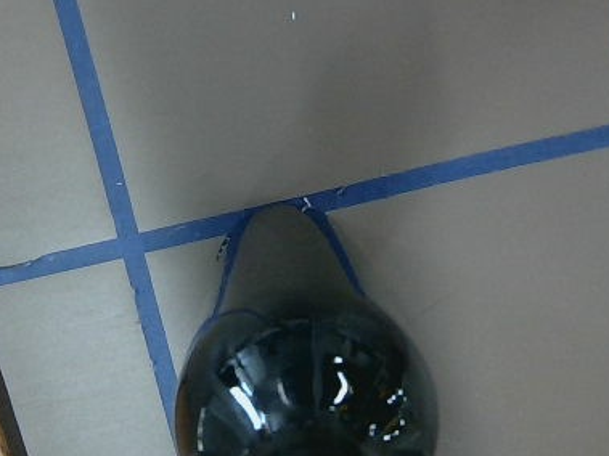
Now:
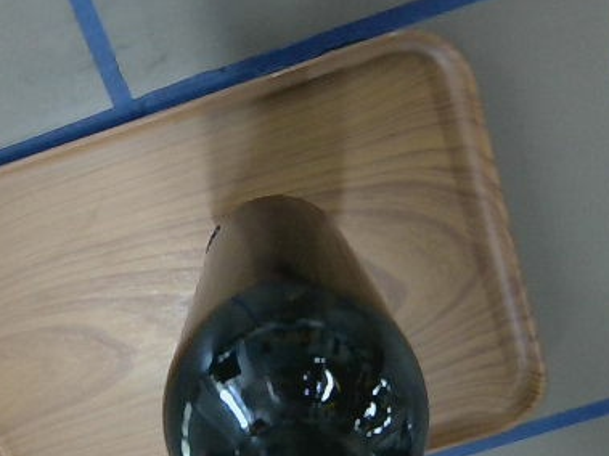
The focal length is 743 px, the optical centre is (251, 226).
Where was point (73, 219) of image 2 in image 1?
out of view
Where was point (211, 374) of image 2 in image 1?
moved
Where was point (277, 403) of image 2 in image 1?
moved
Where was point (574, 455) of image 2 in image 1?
out of view
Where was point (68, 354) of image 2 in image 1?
out of view
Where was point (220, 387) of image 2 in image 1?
moved
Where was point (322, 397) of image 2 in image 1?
moved
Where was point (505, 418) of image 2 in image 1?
out of view
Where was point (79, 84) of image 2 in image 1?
out of view
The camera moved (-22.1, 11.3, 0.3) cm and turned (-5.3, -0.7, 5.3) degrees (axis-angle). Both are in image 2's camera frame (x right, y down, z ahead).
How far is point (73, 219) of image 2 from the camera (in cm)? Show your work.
Match in image 1: out of view, so can't triangulate
Depth by eye ≈ 37.6 cm
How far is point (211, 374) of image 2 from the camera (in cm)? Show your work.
Match in image 1: it moved, so can't triangulate
Depth by eye ≈ 19.5 cm
